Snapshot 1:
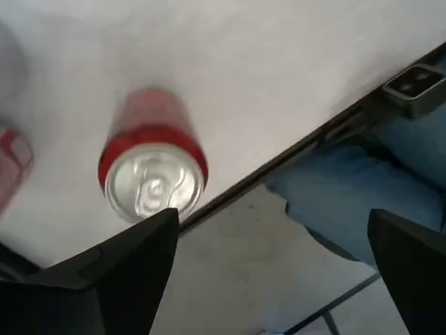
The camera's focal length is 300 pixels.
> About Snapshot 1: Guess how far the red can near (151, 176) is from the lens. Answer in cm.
16.1 centimeters
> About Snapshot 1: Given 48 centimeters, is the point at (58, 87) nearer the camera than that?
Yes
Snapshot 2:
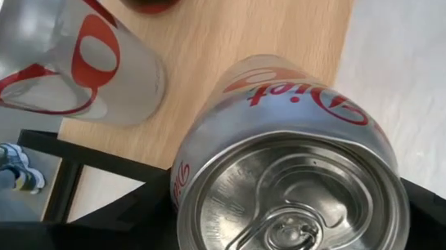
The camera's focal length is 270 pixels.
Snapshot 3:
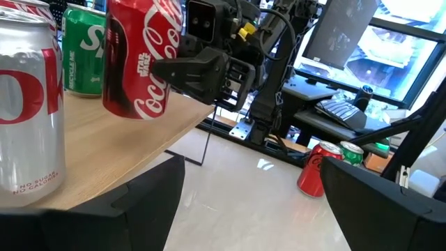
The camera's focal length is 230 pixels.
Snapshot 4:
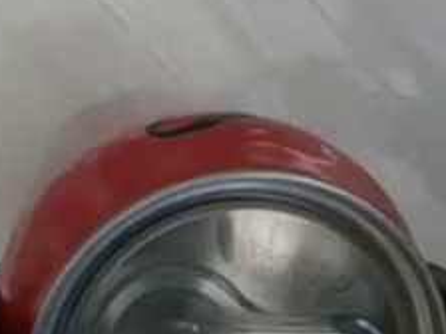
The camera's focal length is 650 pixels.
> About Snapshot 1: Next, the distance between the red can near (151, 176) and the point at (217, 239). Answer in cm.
116.8 centimeters
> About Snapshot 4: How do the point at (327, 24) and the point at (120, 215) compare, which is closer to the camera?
The point at (120, 215)
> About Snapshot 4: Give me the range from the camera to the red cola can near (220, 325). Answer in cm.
7.8 centimeters
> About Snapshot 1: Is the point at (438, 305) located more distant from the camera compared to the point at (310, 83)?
No
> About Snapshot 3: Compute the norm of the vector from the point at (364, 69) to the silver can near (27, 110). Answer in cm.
364.6 centimeters
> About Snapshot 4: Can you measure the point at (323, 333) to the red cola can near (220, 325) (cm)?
1.3 centimeters
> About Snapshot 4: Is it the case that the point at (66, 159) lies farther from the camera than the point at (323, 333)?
Yes
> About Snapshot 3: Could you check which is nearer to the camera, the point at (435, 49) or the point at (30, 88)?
The point at (30, 88)
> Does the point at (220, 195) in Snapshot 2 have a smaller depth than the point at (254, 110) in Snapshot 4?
Yes
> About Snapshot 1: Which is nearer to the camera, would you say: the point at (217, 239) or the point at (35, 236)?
The point at (35, 236)
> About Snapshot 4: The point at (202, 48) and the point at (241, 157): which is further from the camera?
The point at (202, 48)
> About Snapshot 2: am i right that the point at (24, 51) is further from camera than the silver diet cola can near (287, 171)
Yes
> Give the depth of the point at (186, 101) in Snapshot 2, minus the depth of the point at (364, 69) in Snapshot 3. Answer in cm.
-286.3 centimeters
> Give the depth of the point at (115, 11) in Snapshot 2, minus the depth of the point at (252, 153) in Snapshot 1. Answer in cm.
-10.2 centimeters
